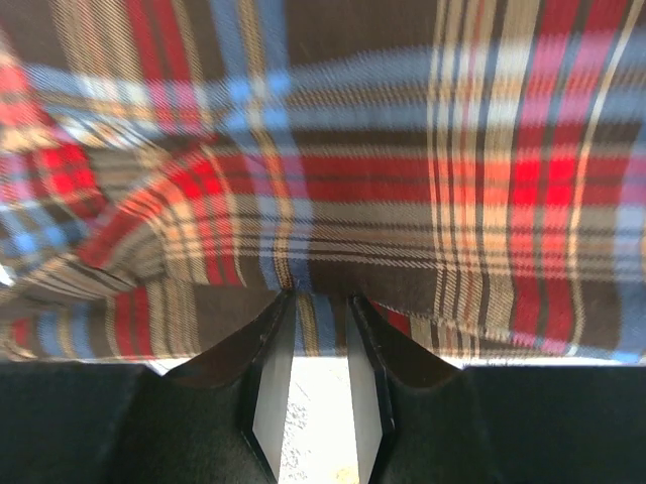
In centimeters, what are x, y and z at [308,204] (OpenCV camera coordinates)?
(-0.5, -1.5, 14.3)

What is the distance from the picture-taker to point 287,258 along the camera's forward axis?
0.506 ft

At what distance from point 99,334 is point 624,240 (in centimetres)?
20.7

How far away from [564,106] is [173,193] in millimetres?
133

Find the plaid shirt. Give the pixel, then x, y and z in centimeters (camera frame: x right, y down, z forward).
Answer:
(404, 182), at (2.7, -2.2, 13.2)

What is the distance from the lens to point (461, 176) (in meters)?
0.128

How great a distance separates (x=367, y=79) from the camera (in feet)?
0.377

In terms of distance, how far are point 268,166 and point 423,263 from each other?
65mm

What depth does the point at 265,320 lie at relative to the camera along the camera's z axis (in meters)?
0.109

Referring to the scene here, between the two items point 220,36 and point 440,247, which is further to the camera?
point 440,247

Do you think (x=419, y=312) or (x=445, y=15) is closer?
(x=445, y=15)

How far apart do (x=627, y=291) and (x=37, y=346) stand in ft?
0.768

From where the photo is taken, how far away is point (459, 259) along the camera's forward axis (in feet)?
0.459

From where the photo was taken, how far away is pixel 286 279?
0.518 feet

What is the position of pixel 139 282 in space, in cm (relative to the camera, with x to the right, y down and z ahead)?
(-8.1, 1.6, 17.5)

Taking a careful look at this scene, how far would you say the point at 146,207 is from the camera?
0.152 metres

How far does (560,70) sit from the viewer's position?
108 millimetres

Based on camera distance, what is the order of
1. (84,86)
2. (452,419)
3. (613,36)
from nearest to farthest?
(452,419)
(613,36)
(84,86)
